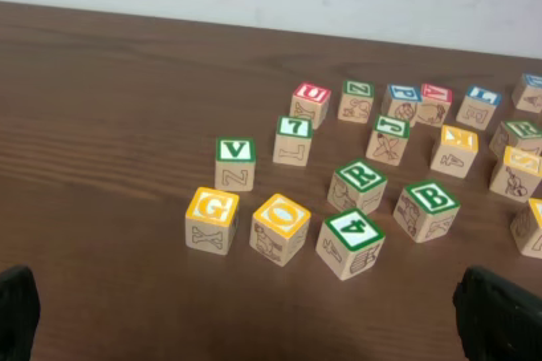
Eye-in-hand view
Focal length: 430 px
Prompt: By how much, and which way, is the green-edged cube near (350, 240) off to the side of the gripper? I need it in cm. Answer in a sentence.
Response: Measured sideways from the fingers, the position of the green-edged cube near (350, 240) is 6.8 centimetres to the right.

Prompt: How far does the arm still need to advance before the fingertips are even with the green-edged cube near (350, 240)? I need it in cm. Answer in a sentence.
Response: In the pointing direction, the distance still to close between the jaws and the green-edged cube near (350, 240) is 14.6 centimetres.

